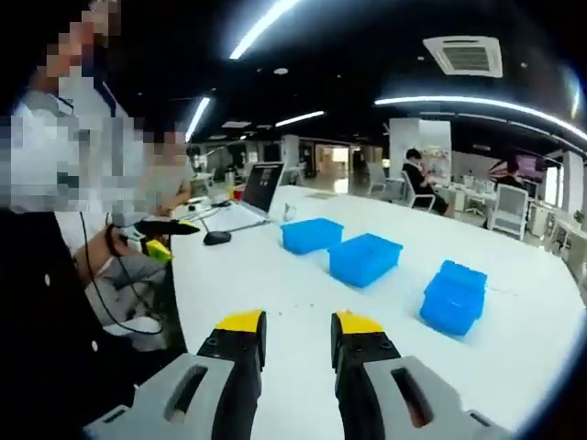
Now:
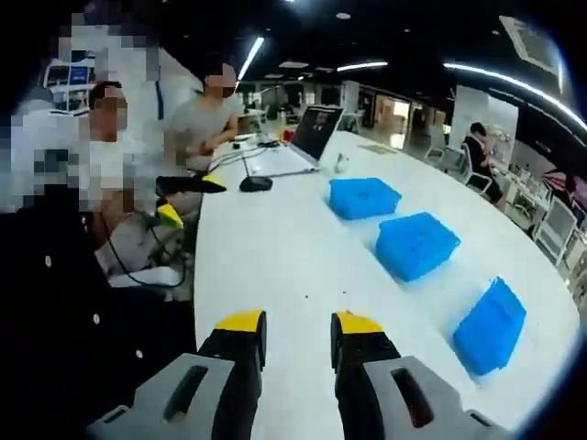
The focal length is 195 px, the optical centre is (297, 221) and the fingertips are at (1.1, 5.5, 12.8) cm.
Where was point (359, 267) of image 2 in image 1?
[318, 285]
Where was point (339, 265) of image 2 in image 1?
[301, 287]
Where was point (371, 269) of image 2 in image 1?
[328, 285]
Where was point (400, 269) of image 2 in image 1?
[353, 280]
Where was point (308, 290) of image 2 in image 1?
[280, 308]
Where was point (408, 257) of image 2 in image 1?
[358, 268]
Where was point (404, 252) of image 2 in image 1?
[354, 266]
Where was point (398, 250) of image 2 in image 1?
[348, 266]
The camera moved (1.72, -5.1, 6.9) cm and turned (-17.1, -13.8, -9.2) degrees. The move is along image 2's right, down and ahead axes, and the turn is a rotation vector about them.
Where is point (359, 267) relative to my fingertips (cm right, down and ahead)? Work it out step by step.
Same point in image 1: (318, 285)
Lens distortion: small
Without the rotation = (318, 285) rotated by (17.1, 13.8, 9.2) degrees = (359, 233)
Disparity in y = 233 - 267 = -34 px
Pixels from centre = 233 - 221 = 12 px
Depth = (focal length * move down - pixels from centre * move ahead) / disparity = (195 * (-5.1) - 12 * 6.9) / (-34) = (-994.5 - 82.8) / (-34) = -1077.3 / (-34) = 31.7 cm
Right of the camera ≈ 10.8 cm
Down from the camera ≈ 7.9 cm
Offset = (right, down, depth) - fingertips = (10.8, 7.9, 31.7) - (1.1, 5.5, 12.8) = (9.7, 2.4, 18.9) cm
Would the fingertips close on that exact spot? no
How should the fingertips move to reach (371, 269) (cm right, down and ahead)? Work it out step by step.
Same point in image 1: (328, 285)
Lens distortion: small
Without the rotation = (328, 285) rotated by (17.1, 13.8, 9.2) degrees = (370, 235)
Disparity in y = 235 - 269 = -34 px
Pixels from centre = 235 - 221 = 14 px
Depth = (focal length * move down - pixels from centre * move ahead) / disparity = (195 * (-5.1) - 14 * 6.9) / (-34) = (-994.5 - 96.6) / (-34) = -1091.1 / (-34) = 32.1 cm
Right of the camera ≈ 13.0 cm
Down from the camera ≈ 8.4 cm
Offset = (right, down, depth) - fingertips = (13.0, 8.4, 32.1) - (1.1, 5.5, 12.8) = (11.9, 2.9, 19.3) cm
Would the fingertips close on that exact spot? no
